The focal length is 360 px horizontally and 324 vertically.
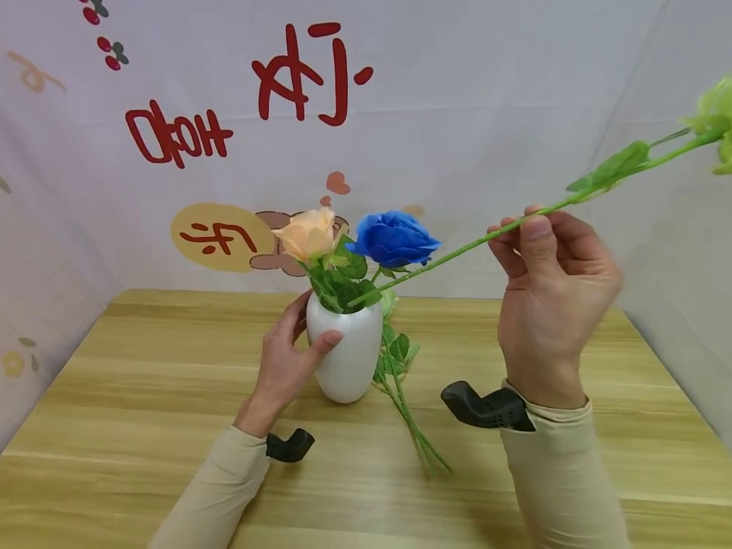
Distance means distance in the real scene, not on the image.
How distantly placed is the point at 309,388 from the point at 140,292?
1.434 ft

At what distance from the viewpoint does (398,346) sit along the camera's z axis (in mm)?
623

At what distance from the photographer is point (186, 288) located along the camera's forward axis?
26.20 inches

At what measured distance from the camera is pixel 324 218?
0.372m

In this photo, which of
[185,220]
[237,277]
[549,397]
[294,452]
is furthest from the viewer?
[237,277]

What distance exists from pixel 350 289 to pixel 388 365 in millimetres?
248

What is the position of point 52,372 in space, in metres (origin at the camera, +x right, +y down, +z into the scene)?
(-0.532, 0.185, 0.550)

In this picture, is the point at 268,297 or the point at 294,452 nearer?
the point at 294,452

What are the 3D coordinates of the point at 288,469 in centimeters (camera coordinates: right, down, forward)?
(-10.5, 29.2, 47.1)

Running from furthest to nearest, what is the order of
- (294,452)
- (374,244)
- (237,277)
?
(237,277) > (294,452) > (374,244)

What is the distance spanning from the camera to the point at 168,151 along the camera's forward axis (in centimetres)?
47.1

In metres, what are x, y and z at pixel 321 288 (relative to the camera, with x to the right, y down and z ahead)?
(-0.050, 0.017, 0.396)

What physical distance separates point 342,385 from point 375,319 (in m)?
0.139

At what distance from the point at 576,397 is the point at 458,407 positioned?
0.087 m

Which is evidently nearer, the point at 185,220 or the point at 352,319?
the point at 352,319

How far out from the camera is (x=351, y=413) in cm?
54.1

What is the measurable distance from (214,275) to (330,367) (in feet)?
1.166

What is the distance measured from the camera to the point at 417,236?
34.3cm

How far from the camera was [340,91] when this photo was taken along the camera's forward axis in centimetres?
44.1

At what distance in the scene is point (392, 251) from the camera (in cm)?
33.6

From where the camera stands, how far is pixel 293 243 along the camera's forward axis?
375 mm

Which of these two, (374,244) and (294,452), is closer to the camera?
(374,244)

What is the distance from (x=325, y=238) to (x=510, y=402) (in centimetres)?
23.1
